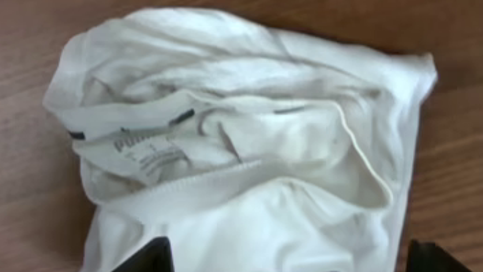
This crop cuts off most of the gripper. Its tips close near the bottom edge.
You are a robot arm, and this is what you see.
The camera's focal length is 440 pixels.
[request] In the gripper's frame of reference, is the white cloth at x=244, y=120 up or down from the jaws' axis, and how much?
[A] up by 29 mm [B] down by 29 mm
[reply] [B]
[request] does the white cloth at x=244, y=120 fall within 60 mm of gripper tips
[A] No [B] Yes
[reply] [A]
